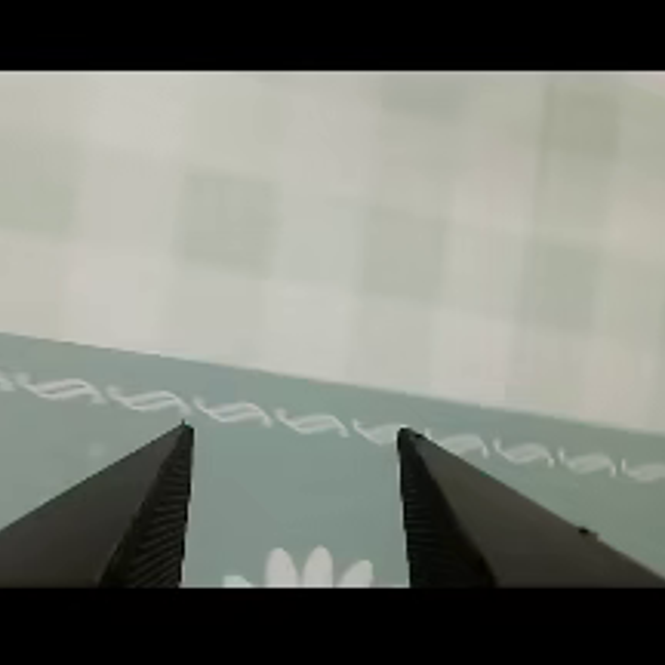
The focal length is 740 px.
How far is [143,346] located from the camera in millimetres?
291

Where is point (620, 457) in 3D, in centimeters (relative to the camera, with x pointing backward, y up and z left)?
(-35.3, -5.9, -13.6)

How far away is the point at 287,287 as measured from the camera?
30.5 cm

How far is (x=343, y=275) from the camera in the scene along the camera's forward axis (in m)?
0.310

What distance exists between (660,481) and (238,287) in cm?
22.4

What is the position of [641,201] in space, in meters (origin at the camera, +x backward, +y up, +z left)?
(-0.345, 0.060, -0.142)

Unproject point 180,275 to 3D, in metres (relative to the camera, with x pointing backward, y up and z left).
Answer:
(-0.293, 0.023, 0.061)

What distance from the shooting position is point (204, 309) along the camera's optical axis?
0.296 metres

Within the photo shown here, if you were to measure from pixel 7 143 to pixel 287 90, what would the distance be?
10.9 cm

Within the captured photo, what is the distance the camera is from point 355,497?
318 millimetres

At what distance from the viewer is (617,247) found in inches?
13.54

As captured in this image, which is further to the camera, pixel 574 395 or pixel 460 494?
pixel 574 395

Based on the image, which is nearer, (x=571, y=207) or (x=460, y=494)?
(x=460, y=494)

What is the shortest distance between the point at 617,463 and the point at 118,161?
0.261 m

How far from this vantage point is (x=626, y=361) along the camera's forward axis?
35.0 cm

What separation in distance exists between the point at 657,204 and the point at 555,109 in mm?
67

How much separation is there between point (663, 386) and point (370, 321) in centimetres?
15.0

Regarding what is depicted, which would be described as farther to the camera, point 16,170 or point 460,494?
point 16,170

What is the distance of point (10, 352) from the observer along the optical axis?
27.8 cm

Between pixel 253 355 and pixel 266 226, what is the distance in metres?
0.053

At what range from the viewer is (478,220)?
0.325 m
